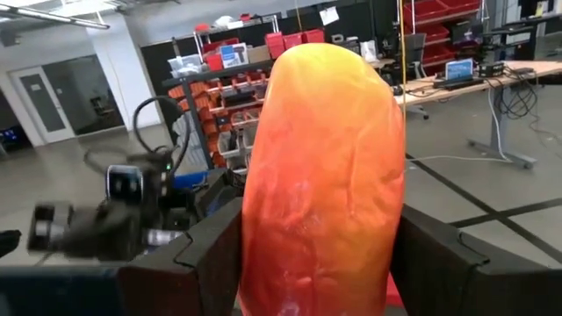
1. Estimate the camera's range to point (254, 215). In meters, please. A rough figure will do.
0.09 m.
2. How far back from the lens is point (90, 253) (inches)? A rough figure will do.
11 in.
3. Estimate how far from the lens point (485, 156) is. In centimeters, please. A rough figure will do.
270 cm.
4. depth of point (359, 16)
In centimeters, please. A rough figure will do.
465 cm.
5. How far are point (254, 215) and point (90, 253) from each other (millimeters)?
268 mm.
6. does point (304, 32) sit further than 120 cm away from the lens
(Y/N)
Y.
